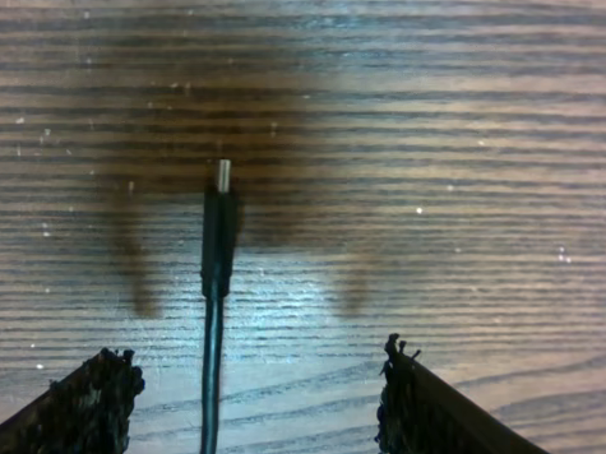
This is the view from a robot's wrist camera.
Q: Work out how far the spot at pixel 368,50 is from the camera's viewpoint. Report lengths in cm. Roughly is fine.
A: 9
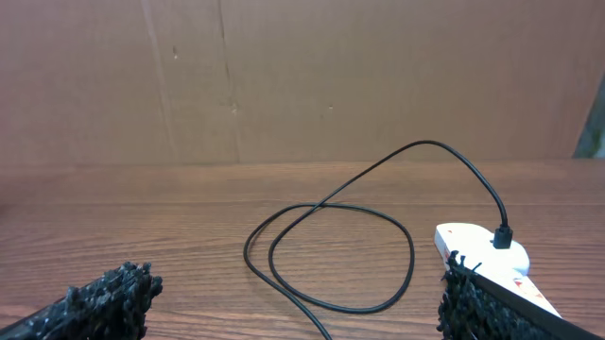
Q: Work out how far the spot at pixel 210,238 is from the camera's viewpoint. Report lengths in cm. Roughly is fine.
A: 42
